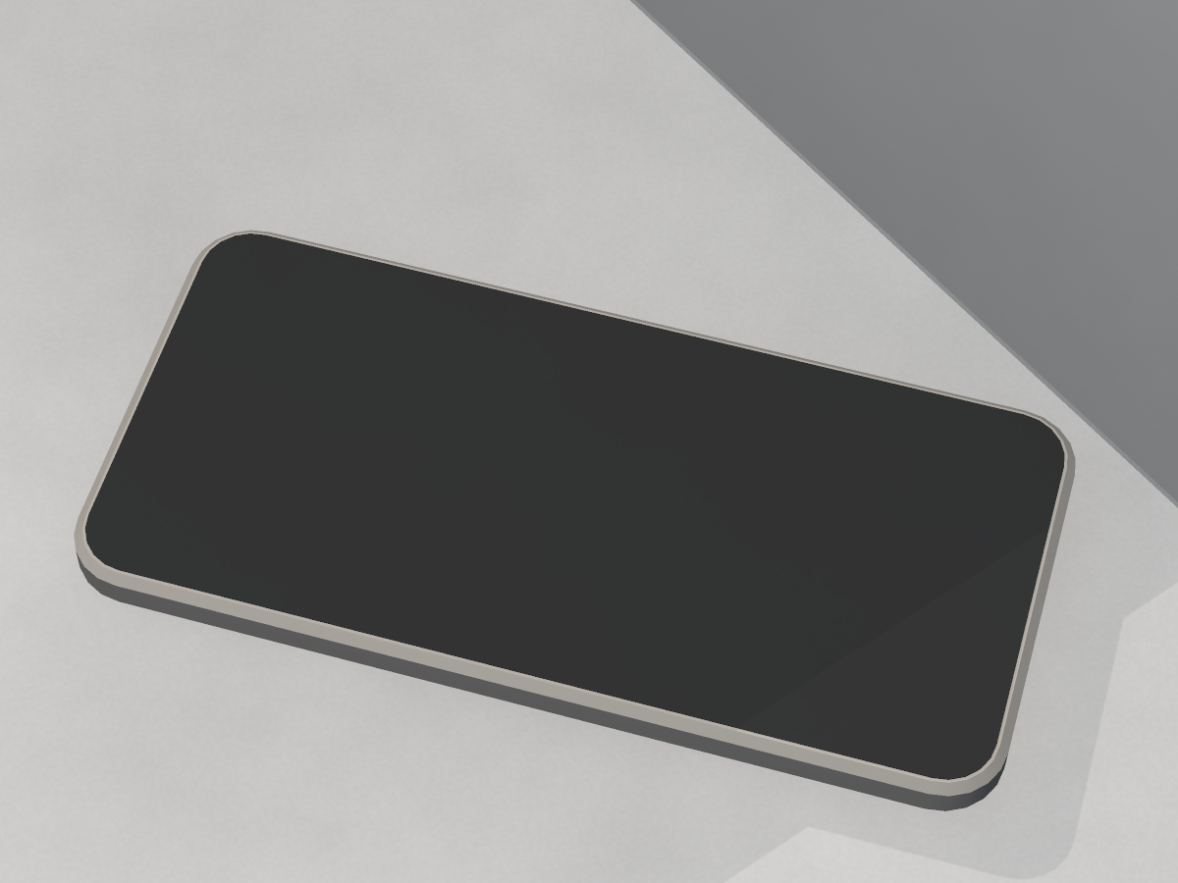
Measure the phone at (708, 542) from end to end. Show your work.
Physical size ≈ 15.1 cm
Edge pixels: (131, 399), (1037, 625)
Size in the image = √((1037 − 131)² + (625 − 399)²) = 934 px
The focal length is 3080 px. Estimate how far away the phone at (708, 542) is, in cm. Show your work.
Depth = focal length × physical size / size in the image = 3080 × 15.1 / 934 = 49.8 cm
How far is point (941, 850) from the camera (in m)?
0.47
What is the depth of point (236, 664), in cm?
48.8
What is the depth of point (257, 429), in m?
0.50
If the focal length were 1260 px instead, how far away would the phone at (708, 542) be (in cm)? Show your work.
Depth = focal length × physical size / size in the image = 1260 × 15.1 / 934 = 20.4 cm
